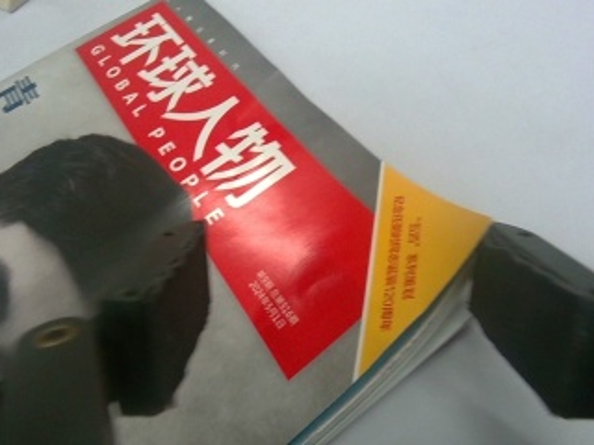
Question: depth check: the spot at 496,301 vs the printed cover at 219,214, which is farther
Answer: The printed cover at 219,214 lies farther out.

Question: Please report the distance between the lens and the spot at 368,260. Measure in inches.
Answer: Estimated at 5.0 in.

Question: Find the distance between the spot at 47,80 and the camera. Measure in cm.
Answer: Roughly 19.5 cm from the viewpoint.

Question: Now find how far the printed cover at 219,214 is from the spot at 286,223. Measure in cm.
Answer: Around 2.5 cm.

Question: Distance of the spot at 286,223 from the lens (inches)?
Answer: I'd estimate 5.5 in.

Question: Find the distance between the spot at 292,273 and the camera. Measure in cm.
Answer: Close to 13.0 cm.

